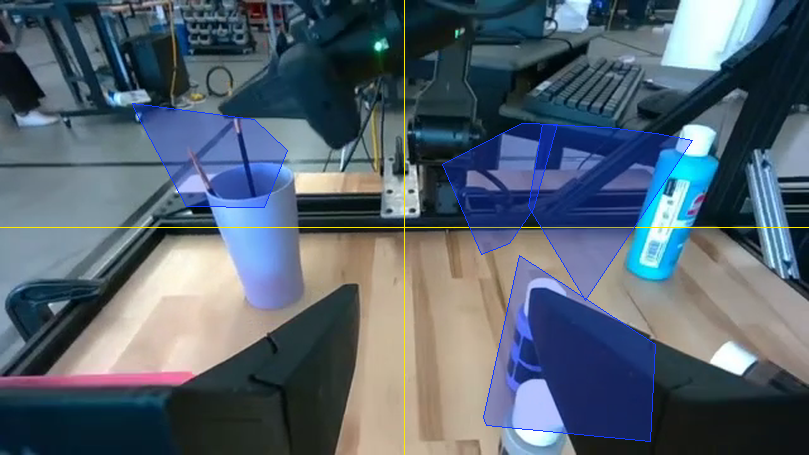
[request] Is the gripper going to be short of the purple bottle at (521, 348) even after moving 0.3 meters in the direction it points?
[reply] No
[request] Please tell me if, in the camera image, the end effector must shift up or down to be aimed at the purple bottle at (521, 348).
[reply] down
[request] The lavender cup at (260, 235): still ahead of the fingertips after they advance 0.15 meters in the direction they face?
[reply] Yes
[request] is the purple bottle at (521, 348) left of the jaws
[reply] No
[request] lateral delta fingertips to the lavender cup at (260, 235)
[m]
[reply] 0.14 to the left
